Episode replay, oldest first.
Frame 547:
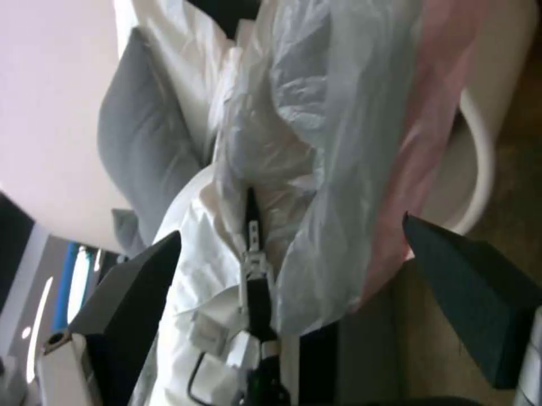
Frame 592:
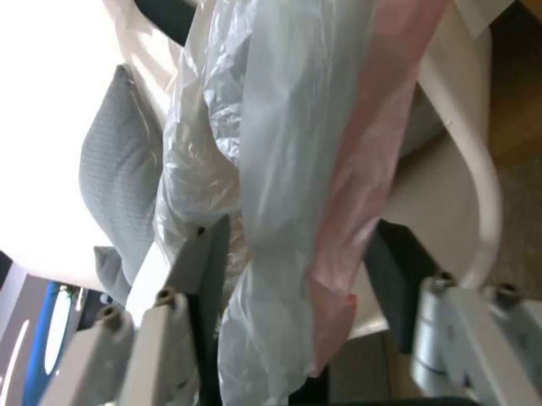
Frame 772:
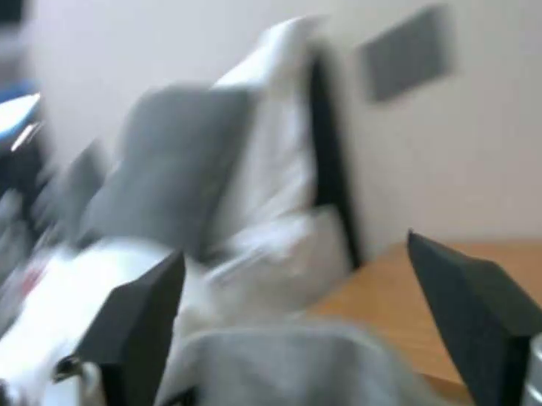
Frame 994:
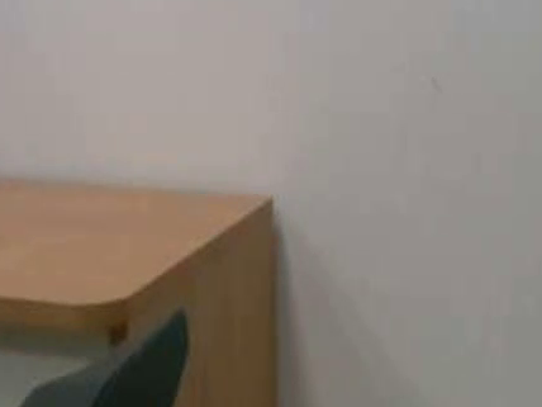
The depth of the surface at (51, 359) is 42.0 cm.
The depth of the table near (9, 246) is 51.4 cm.
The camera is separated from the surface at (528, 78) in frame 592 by 46.7 cm.
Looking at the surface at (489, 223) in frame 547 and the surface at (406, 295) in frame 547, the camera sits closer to the surface at (489, 223) in frame 547.
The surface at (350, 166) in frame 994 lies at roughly 68.4 cm from the camera.
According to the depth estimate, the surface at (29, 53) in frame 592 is 80.5 cm from the camera.
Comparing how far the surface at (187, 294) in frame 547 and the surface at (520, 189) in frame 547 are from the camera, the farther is the surface at (520, 189) in frame 547.
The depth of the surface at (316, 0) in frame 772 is 79.2 cm.
